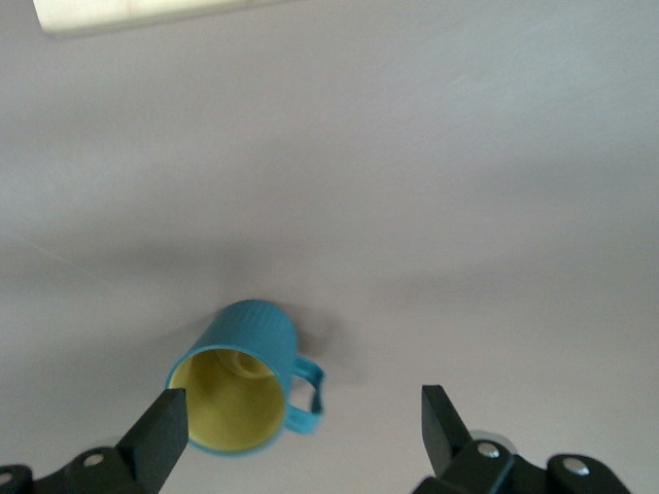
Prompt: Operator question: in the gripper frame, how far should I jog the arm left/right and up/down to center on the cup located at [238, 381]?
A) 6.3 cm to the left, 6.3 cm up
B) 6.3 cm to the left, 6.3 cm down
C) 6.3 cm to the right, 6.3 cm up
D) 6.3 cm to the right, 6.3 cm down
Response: B

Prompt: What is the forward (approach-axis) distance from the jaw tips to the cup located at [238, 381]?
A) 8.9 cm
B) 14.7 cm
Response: B

